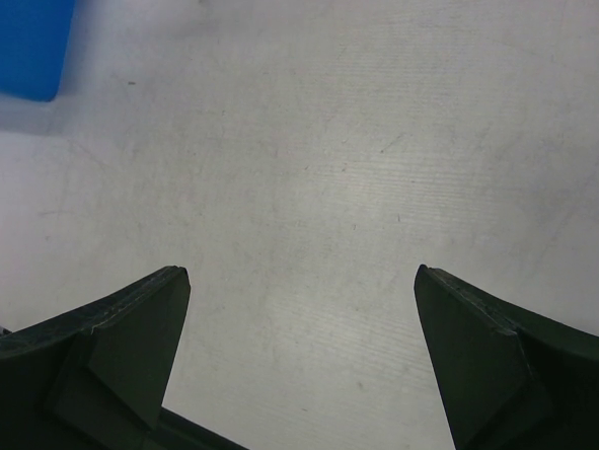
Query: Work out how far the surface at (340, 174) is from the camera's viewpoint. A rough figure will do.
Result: ~35 centimetres
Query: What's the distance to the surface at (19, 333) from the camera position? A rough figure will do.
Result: ~8 centimetres
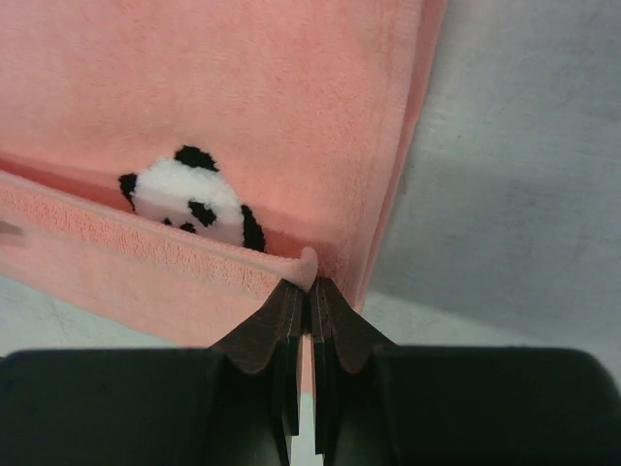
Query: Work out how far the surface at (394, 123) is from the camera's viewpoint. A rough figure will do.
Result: ~12 centimetres
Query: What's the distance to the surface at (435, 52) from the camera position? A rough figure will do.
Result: ~11 centimetres
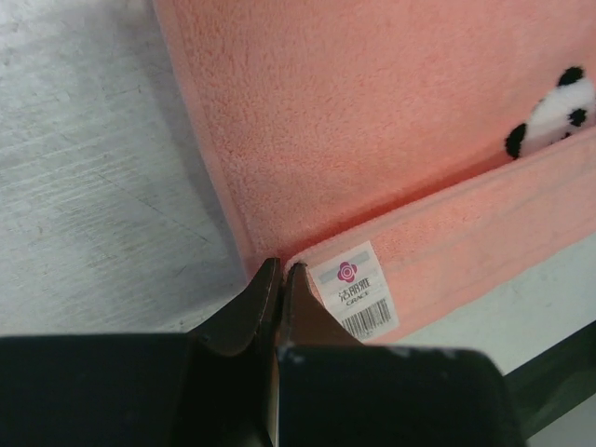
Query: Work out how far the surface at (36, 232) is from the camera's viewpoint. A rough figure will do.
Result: ~12 centimetres
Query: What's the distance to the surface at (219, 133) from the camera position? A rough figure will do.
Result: ~13 centimetres
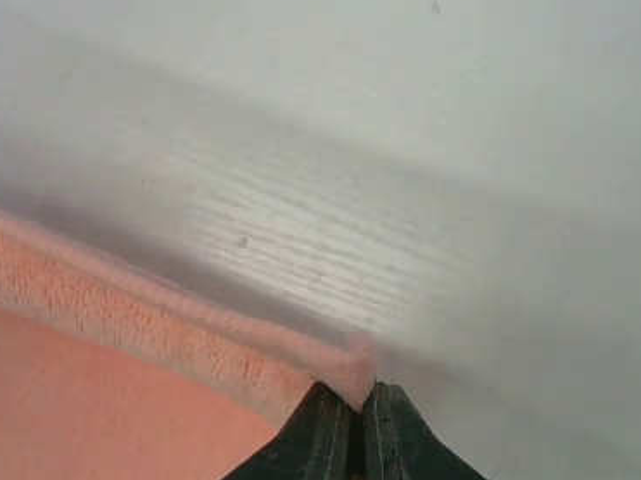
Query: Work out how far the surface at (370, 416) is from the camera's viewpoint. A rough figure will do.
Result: ~12 centimetres
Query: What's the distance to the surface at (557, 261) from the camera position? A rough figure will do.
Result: ~28 centimetres
